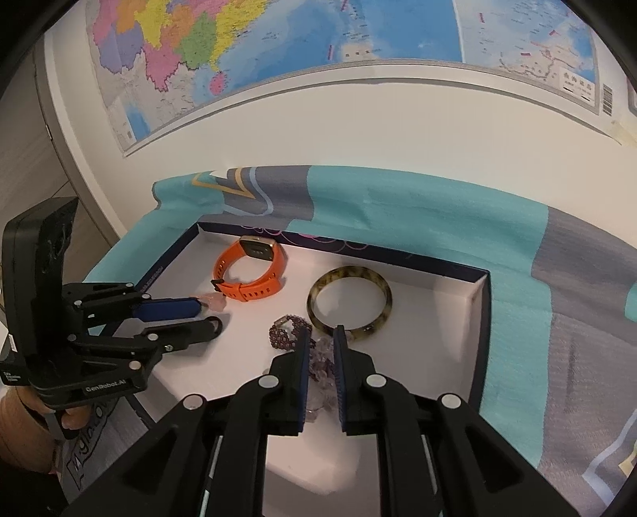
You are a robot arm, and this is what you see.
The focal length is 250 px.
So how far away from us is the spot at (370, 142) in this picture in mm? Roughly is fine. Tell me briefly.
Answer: 212mm, roughly.
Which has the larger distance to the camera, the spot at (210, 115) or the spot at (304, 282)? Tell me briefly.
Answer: The spot at (210, 115) is the more distant one.
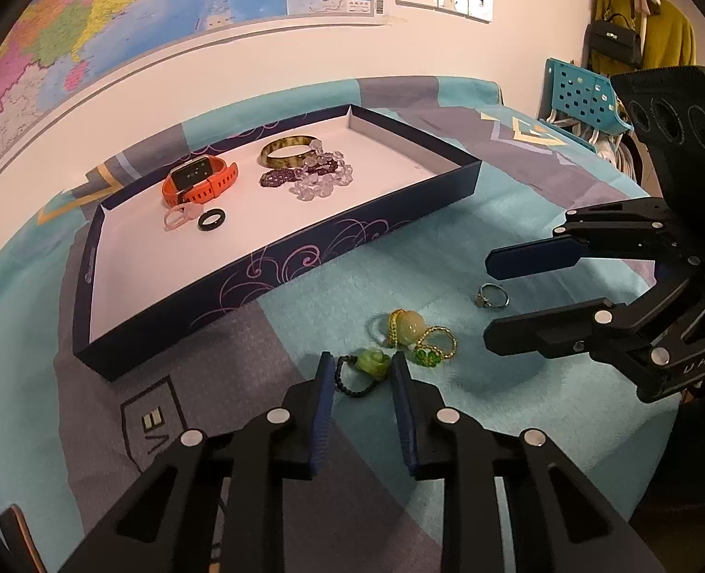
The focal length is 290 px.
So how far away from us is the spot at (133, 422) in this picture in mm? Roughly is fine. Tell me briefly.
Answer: 104mm, roughly.
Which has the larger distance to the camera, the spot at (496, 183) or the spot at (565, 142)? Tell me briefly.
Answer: The spot at (565, 142) is the more distant one.
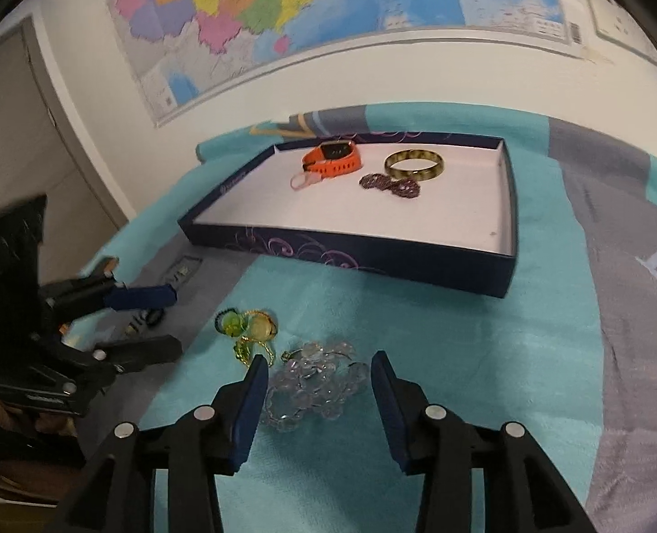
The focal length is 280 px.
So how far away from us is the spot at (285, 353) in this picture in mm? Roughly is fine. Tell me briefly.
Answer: 150mm, roughly.
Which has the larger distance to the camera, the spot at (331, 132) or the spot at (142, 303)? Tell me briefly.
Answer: The spot at (331, 132) is the more distant one.
